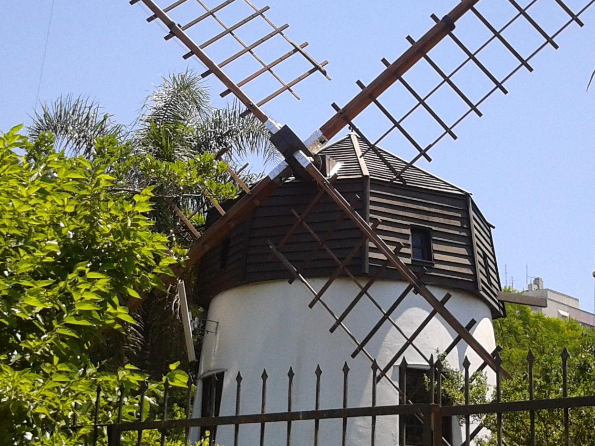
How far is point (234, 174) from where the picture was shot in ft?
53.0

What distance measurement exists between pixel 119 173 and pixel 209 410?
180 inches

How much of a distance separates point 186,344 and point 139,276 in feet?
34.2

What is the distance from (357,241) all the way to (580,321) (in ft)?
122

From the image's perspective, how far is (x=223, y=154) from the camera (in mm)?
18393

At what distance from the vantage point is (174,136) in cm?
1776

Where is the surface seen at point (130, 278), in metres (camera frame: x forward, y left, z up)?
(5.83, 0.91, -0.30)

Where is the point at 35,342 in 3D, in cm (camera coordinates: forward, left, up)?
(498, 122, -56)

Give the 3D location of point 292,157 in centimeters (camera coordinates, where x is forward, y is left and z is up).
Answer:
(1524, 7, 94)

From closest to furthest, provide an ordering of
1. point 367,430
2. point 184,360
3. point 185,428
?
point 185,428, point 367,430, point 184,360

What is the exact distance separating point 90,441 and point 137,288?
144 centimetres

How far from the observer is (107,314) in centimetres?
540

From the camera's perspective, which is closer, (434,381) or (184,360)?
(434,381)

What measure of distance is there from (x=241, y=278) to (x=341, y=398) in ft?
7.62

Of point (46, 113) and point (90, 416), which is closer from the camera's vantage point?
point (90, 416)

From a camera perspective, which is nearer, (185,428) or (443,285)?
(185,428)

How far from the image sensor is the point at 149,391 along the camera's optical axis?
567 cm

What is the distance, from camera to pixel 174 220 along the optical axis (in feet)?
56.4

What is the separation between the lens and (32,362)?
199 inches

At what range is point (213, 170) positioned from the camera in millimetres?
15569

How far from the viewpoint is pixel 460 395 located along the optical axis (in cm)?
1237

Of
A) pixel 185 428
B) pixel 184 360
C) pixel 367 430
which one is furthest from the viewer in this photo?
pixel 184 360

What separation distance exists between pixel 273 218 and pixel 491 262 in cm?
408
